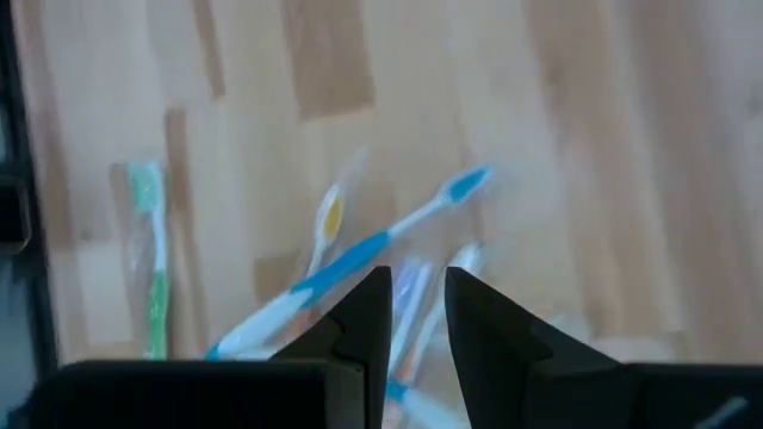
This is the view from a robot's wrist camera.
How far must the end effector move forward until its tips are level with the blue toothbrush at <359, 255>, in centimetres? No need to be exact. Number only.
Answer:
9
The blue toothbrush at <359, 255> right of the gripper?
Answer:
Nope.
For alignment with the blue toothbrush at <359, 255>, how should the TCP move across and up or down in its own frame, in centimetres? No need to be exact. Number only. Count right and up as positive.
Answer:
[-2, -4]
